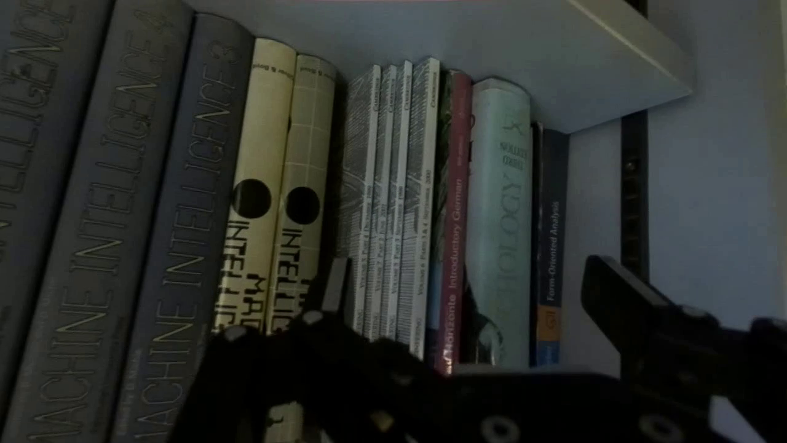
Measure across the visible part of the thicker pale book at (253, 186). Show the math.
Actual span ≈ 2.6 cm
Opposite edges: (233, 184), (279, 190)
Span in pixels = √((279 - 233)² + (190 - 184)²) = 46 px
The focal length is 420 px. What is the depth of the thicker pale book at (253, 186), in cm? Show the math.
Distance from the camera = focal length · actual span / span in pixels = 420 · 2.6 / 46 = 23.7 cm
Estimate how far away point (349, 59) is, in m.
0.27
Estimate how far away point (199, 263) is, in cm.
23.2
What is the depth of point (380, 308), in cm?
24.5
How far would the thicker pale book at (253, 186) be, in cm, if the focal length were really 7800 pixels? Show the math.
Distance from the camera = focal length · actual span / span in pixels = 7800 · 2.6 / 46 = 440.9 cm
